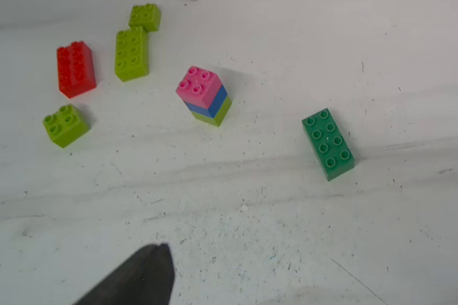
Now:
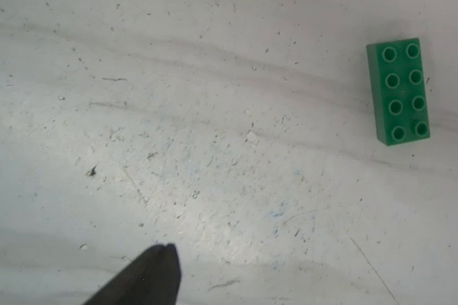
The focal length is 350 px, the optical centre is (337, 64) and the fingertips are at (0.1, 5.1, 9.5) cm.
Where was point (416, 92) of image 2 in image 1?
[333, 135]
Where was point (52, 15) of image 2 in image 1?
[122, 178]
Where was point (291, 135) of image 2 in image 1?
[269, 198]
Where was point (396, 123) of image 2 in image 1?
[327, 156]
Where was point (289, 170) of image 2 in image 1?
[273, 222]
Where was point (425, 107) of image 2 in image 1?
[344, 142]
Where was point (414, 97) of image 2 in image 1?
[333, 138]
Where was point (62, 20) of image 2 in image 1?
[127, 178]
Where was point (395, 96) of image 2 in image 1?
[320, 142]
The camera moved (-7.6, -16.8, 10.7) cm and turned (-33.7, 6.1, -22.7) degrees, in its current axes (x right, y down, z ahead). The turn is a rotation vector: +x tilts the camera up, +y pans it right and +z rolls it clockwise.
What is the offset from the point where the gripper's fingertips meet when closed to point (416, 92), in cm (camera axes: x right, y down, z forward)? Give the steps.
In image 1: (333, 135)
Lens distortion: small
With the camera's turn undone = (333, 135) rotated by (33.7, -6.1, 22.7) degrees = (308, -90)
Disparity in y = -90 − 92 = -182 px
Pixels from centre = -90 − 64 = -154 px
Depth = (focal length × move down − pixels from centre × move ahead) / disparity = (350 × (-16.8) − (-154) × 10.7) / (-182) = (-5880 − (-1647.8)) / (-182) = -4232.2 / (-182) = 23.3 cm
Right of the camera = (x − centre x) × depth / focal length = (416 − 337) × 23.3 / 350 = 5.3 cm
Down from the camera = (y − centre y) × depth / focal length = (92 − 64) × 23.3 / 350 = 1.9 cm
From the fingertips = (right, down, depth) − fingertips = (5.3, 1.9, 23.3) − (0.1, 5.1, 9.5) = (5.2, -3.2, 13.8) cm
Is that point where the fingertips would close? no
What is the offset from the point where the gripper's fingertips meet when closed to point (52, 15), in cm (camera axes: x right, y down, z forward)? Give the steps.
In image 1: (122, 178)
Lens distortion: small, but non-square pixels can throw off triangulation
Depth by eye ≈ 20.7 cm
Right of the camera ≈ -16.9 cm
Down from the camera ≈ -2.7 cm
From the fingertips = (right, down, depth) − fingertips = (-16.9, -2.7, 20.7) − (0.1, 5.1, 9.5) = (-17.0, -7.8, 11.2) cm
Is that point where the fingertips would close? no
